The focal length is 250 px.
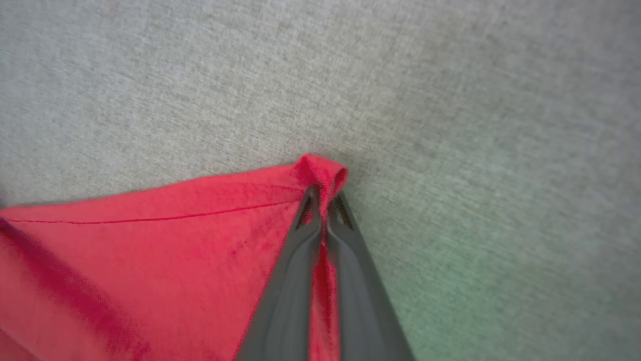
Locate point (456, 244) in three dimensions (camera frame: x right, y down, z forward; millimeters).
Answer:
(50, 24, 89)

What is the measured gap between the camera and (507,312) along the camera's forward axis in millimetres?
90

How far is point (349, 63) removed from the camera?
0.270ft

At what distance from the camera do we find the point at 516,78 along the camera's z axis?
0.07m

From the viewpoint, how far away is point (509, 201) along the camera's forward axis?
83mm

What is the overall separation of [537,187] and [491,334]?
0.06 m

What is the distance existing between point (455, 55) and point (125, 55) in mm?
126

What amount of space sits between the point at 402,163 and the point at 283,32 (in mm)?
61

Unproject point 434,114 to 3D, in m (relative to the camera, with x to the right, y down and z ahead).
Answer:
(0.038, -0.021, 0.081)

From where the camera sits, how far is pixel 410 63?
0.08 meters

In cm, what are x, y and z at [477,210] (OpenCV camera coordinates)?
(5.6, 1.1, 8.5)

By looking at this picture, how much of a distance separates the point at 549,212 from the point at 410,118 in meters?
0.06

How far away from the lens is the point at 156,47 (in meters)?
0.10

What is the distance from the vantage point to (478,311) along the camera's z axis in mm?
92

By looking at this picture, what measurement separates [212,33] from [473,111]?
94mm

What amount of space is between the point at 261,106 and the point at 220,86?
1.8 cm

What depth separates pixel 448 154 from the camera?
0.272ft

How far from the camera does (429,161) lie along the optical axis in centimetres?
8.5
